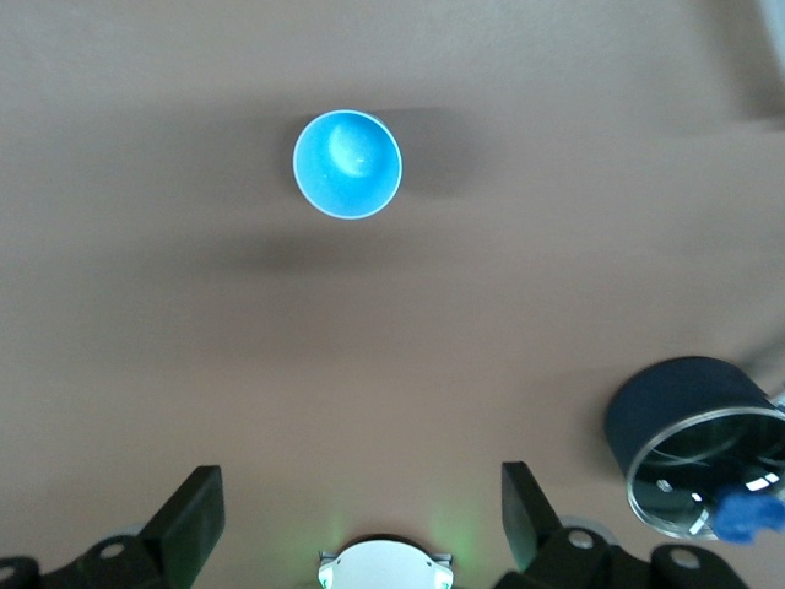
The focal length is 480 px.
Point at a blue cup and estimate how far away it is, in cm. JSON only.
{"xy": [347, 165], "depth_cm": 40.4}
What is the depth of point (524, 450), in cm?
55.8
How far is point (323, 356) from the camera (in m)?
0.509
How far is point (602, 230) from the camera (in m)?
0.426
